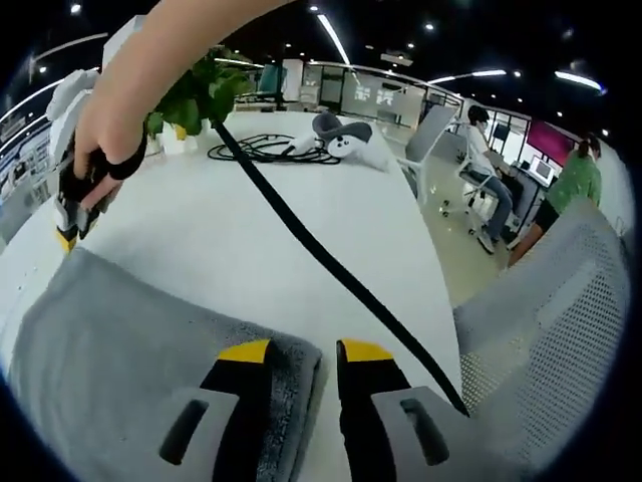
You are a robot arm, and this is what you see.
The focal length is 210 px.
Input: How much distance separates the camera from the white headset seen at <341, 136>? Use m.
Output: 0.425 m
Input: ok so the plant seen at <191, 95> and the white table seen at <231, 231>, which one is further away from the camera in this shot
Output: the plant
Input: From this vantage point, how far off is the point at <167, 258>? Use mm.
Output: 176 mm
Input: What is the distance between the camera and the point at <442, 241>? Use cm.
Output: 170.1 cm
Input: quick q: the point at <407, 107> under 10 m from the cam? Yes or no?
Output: yes
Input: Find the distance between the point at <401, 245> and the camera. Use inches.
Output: 8.9 in
